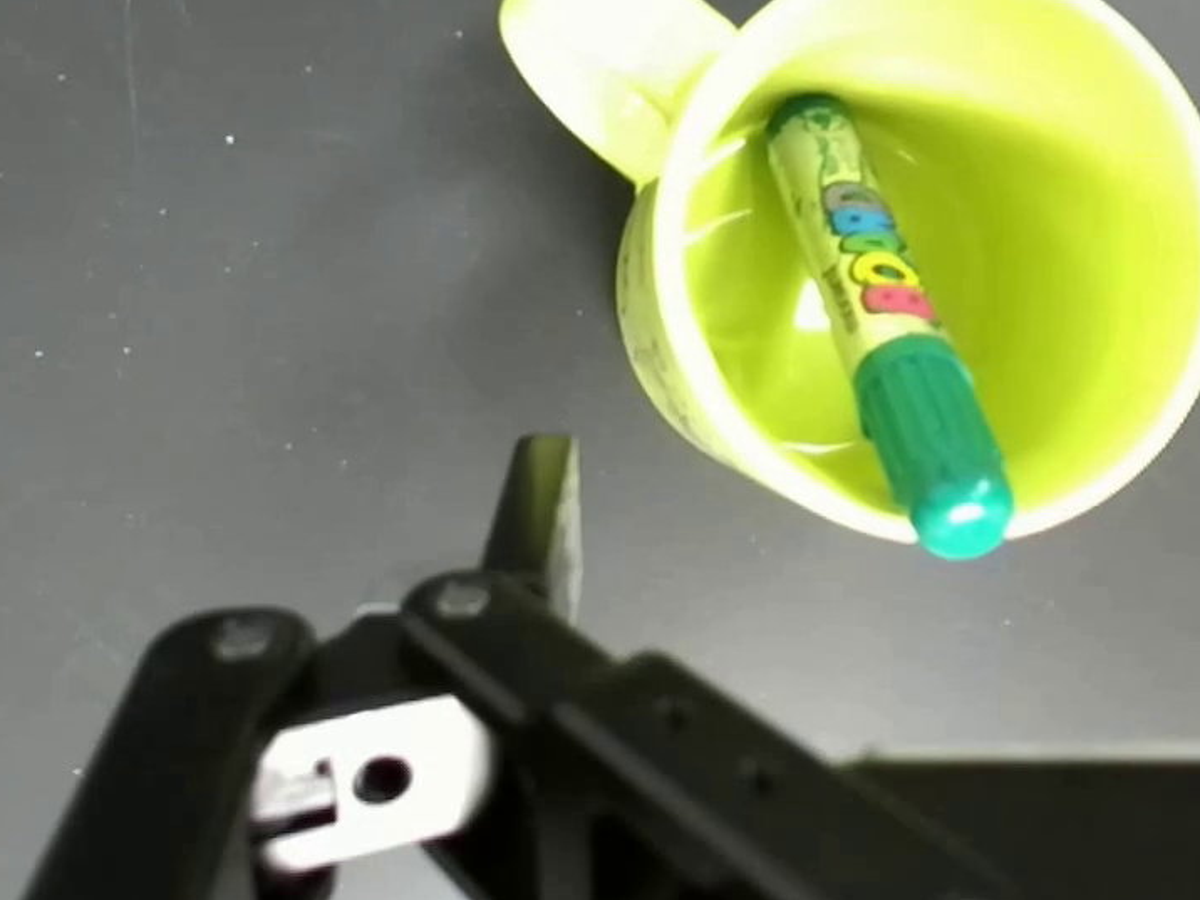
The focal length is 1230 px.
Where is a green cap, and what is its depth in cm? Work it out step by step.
Pixel: (920, 413)
Endpoints: (884, 469), (989, 427)
Size in the image = √((989 - 884)² + (469 - 427)²) = 113 px
Actual size ≈ 1.6 cm
Distance from the camera = focal length × actual size / size in the image = 1230 × 1.6 / 113 = 17.4 cm
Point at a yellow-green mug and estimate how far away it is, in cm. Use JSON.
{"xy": [1039, 150], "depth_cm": 21.9}
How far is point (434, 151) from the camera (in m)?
0.263
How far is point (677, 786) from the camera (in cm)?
8.4
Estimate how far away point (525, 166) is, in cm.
26.5
